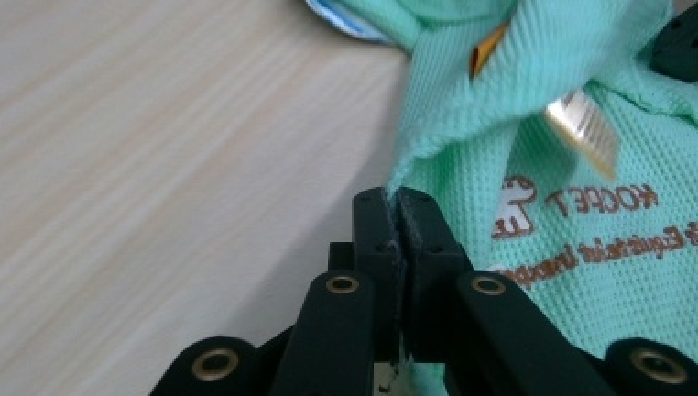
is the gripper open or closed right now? closed, or nearly so
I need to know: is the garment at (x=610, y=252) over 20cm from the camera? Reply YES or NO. NO
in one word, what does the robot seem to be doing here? grasping
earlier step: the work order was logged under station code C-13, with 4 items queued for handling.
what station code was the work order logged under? the work order was logged under station code C-13.
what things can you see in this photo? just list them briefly mint green cloth, shiny wrappers, black gripper, wooden surface
